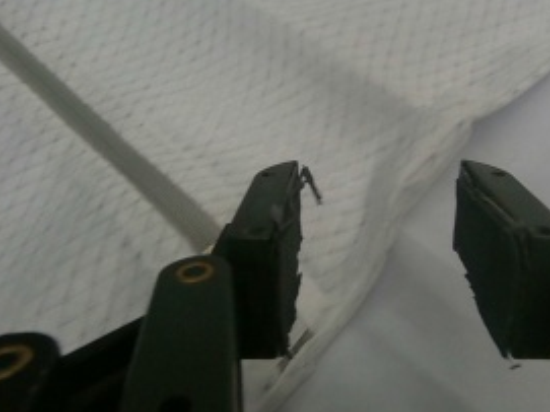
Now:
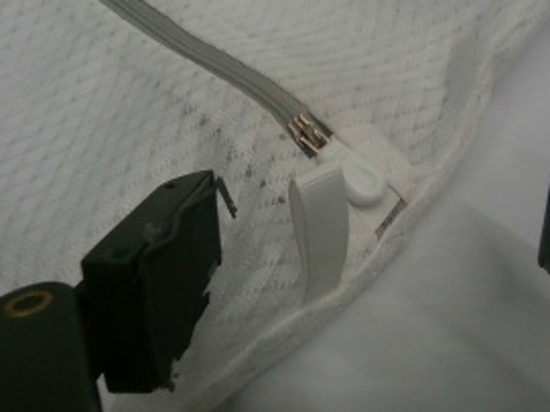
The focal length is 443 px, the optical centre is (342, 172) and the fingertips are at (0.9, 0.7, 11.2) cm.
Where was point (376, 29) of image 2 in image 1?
[305, 144]
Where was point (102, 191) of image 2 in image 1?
[22, 311]
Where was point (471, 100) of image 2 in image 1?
[380, 233]
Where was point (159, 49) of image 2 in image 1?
[96, 160]
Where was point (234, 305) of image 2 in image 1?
out of view
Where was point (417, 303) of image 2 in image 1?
out of view
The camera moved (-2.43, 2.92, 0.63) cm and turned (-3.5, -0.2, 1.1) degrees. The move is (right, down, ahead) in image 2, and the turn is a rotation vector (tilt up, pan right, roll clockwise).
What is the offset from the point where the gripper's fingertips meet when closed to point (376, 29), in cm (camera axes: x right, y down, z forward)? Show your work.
Same point in image 1: (305, 144)
Lens distortion: small
Corrected for the turn = (305, 144) rotated by (3.5, 0.2, -1.1) degrees = (306, 117)
Parallax in y = 117 - 29 = 88 px
Pixels from centre = 117 - 172 = -55 px
Depth = (focal length * move down - pixels from centre * move ahead) / parallax = (443 * 2.92 - (-55) * 0.63) / 88 = (1293.56 - (-34.65)) / 88 = 1328.21 / 88 = 15.1 cm
Right of the camera = (x - centre x) * depth / focal length = (376 - 342) * 15.1 / 443 = 1.2 cm
Down from the camera = (y - centre y) * depth / focal length = (29 - 172) * 15.1 / 443 = -4.9 cm
From the fingertips = (right, down, depth) - fingertips = (1.2, -4.9, 15.1) - (0.9, 0.7, 11.2) = (0.3, -5.6, 3.9) cm
Is that point where the fingertips would close? no
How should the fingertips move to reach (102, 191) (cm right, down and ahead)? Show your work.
Same point in image 1: (22, 311)
Lens distortion: small
Corrected for the turn = (22, 311) rotated by (3.5, 0.2, -1.1) degrees = (32, 287)
Parallax in y = 287 - 191 = 96 px
Pixels from centre = 287 - 172 = 115 px
Depth = (focal length * move down - pixels from centre * move ahead) / parallax = (443 * 2.92 - 115 * 0.63) / 96 = (1293.56 - 72.45) / 96 = 1221.11 / 96 = 12.7 cm
Right of the camera = (x - centre x) * depth / focal length = (102 - 342) * 12.7 / 443 = -6.9 cm
Down from the camera = (y - centre y) * depth / focal length = (191 - 172) * 12.7 / 443 = 0.5 cm
From the fingertips = (right, down, depth) - fingertips = (-6.9, 0.5, 12.7) - (0.9, 0.7, 11.2) = (-7.8, -0.2, 1.5) cm
Is that point where the fingertips would close? no
